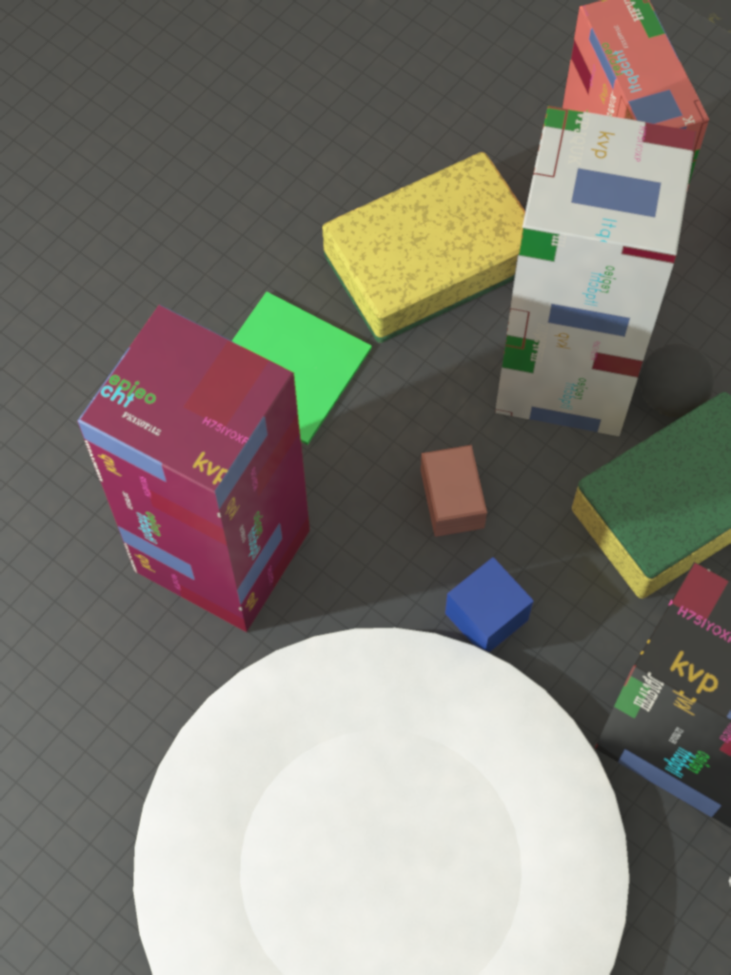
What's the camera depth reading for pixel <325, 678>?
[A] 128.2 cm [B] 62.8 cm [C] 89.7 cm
[C]
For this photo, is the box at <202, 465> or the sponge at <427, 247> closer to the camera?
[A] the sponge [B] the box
[B]
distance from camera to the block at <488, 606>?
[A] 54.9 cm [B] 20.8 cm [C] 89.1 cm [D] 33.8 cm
[C]
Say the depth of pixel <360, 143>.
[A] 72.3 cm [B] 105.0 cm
[B]
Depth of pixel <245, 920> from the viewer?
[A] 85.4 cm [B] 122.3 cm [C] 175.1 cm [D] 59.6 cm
[A]
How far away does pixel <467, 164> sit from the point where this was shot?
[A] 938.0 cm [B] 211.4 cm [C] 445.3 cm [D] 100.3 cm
[D]
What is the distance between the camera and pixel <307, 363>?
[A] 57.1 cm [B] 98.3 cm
[B]
